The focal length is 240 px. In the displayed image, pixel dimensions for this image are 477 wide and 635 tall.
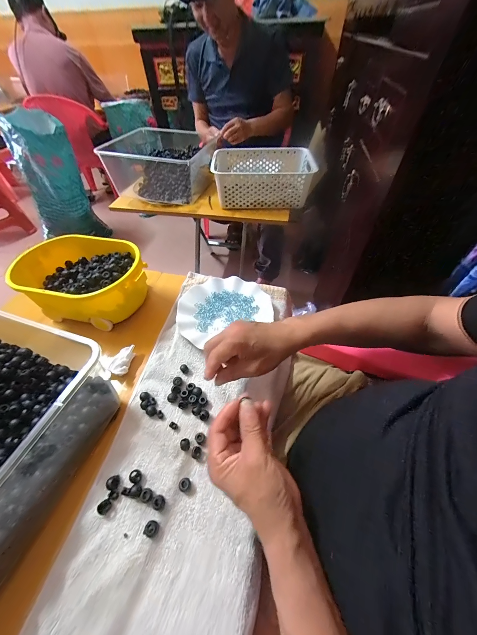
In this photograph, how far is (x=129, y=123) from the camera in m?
1.347

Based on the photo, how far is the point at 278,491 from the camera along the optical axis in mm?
232

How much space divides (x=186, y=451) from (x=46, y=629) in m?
0.195

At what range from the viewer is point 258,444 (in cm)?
25.1

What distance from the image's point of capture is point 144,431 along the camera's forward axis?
0.353 meters

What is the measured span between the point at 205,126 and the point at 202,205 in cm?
59.7

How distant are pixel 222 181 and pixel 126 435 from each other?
27.04 inches

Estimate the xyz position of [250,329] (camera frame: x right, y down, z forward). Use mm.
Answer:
(16, 16, 317)

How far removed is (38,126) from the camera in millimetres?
1221

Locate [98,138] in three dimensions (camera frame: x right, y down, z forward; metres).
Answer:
(-0.884, -1.130, 1.526)

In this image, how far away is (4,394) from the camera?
0.345 meters

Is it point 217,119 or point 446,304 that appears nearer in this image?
point 446,304

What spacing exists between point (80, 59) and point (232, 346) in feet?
6.397

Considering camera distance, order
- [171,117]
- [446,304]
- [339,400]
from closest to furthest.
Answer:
[446,304]
[339,400]
[171,117]

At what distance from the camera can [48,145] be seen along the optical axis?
1083 millimetres

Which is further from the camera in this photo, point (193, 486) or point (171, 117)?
point (171, 117)

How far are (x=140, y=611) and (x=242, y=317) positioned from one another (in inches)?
15.59

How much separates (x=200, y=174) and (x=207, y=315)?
2.032 ft

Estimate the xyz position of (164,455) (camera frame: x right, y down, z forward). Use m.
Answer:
(-0.102, 0.192, 0.335)

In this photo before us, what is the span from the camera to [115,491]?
1.007 feet

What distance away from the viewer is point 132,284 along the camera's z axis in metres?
0.432

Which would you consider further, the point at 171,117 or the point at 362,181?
the point at 171,117

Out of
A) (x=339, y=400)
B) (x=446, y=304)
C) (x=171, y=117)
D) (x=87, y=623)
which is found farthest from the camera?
(x=171, y=117)
